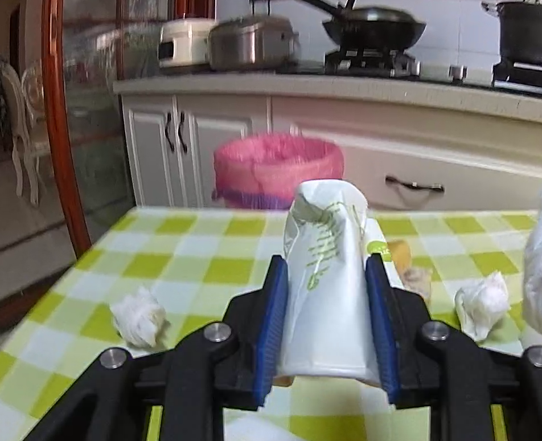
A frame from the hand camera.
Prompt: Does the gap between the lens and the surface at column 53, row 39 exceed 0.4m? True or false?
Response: true

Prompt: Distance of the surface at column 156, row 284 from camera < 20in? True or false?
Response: true

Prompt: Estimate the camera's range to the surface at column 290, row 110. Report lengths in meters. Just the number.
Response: 0.805

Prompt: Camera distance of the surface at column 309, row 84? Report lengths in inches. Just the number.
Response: 28.4

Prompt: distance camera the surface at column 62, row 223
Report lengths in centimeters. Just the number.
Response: 196.6

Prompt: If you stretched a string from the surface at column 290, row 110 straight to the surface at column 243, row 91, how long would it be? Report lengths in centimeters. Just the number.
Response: 13.4

